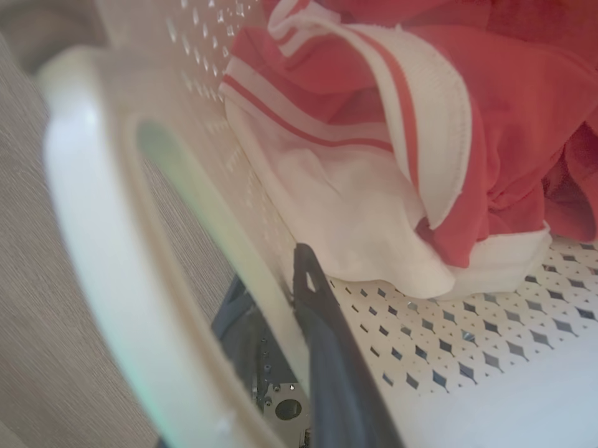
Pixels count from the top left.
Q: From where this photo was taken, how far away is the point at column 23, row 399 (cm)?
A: 42.6 centimetres
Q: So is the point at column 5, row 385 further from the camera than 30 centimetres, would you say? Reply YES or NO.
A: YES
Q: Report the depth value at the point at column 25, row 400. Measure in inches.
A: 16.8 inches
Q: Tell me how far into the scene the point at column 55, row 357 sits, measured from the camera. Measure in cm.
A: 41.7 centimetres
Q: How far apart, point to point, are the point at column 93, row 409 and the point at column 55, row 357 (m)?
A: 0.101 metres
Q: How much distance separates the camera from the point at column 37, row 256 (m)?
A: 0.381 metres
